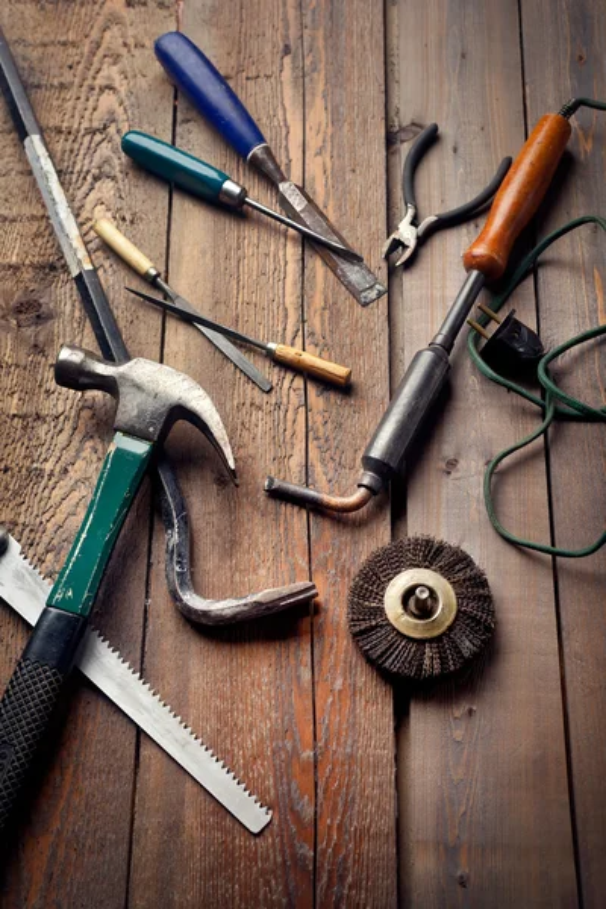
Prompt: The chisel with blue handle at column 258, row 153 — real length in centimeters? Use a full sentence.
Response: The object referred to as the chisel with blue handle at column 258, row 153 is roughly 25cm long.

